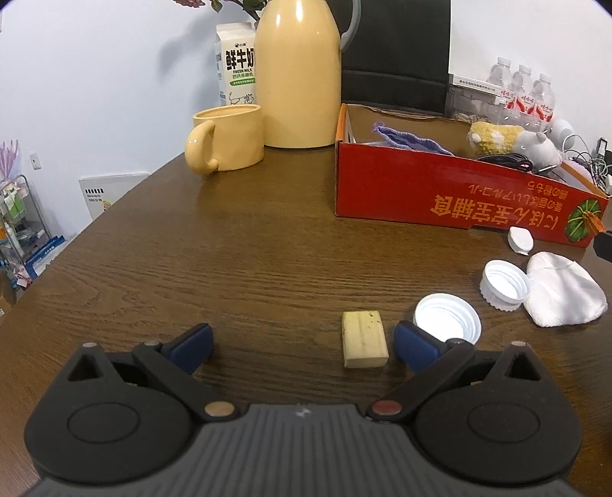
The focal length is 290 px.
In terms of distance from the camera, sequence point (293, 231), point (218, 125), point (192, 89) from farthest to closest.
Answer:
point (192, 89) > point (218, 125) > point (293, 231)

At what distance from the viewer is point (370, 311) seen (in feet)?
0.516

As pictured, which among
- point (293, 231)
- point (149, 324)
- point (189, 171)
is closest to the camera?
point (149, 324)

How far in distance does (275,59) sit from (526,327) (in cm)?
43.3

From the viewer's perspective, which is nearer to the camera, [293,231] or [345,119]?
[293,231]

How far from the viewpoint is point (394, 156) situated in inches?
8.32

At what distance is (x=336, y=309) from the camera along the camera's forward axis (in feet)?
0.571

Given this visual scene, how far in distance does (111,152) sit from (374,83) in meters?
0.874

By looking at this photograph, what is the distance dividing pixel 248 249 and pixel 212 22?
667mm

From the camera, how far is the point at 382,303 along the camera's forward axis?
17.6 centimetres

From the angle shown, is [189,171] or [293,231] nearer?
[293,231]

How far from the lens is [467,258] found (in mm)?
210

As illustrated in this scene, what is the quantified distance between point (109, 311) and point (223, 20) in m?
0.704

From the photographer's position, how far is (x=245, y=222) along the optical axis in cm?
25.8

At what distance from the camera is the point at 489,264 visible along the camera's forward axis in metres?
0.177

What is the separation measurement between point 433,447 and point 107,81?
3.479 feet

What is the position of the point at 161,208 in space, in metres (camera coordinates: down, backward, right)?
(-0.053, -0.289, -0.159)

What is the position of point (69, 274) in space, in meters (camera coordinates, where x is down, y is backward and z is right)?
(0.018, -0.202, -0.221)

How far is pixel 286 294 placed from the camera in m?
0.185

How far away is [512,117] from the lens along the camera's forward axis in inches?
18.32

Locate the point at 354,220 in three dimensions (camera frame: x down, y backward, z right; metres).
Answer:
(-0.031, -0.254, 0.045)

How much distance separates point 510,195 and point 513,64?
54.1 centimetres

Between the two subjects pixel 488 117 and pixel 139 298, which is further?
pixel 488 117
